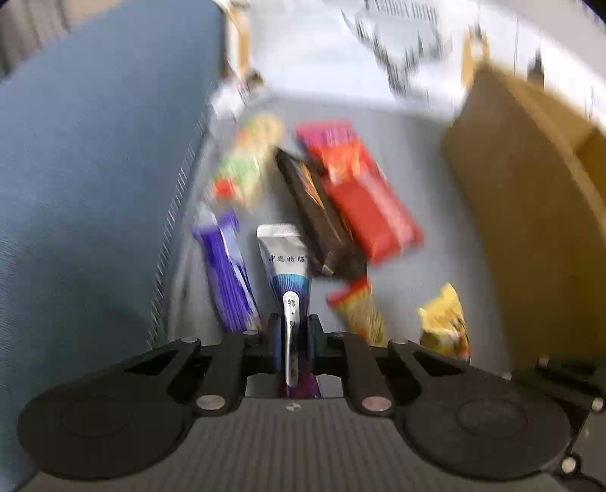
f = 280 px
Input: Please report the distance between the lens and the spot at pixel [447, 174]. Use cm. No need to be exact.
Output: 27 cm
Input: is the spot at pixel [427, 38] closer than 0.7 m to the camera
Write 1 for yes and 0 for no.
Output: 1
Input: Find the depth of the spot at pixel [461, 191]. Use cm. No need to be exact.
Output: 26 cm
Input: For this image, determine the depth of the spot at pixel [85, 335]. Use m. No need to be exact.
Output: 0.09 m
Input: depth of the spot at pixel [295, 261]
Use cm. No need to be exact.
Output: 18 cm
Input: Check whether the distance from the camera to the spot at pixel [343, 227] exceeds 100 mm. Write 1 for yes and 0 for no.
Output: 1
